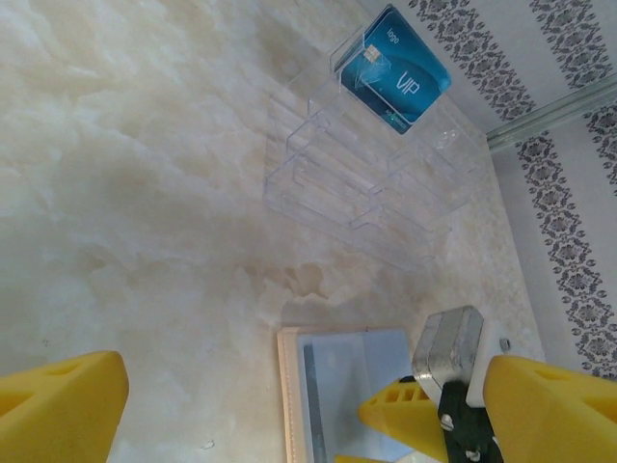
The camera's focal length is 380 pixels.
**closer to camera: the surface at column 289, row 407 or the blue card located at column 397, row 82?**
The surface at column 289, row 407

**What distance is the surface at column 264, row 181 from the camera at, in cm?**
28.4 centimeters

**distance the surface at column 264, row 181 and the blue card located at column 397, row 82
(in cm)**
12.4 centimeters

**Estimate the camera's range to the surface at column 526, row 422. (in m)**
0.077 meters

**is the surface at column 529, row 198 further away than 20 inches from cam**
Yes

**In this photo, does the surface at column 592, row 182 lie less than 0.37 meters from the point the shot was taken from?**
No

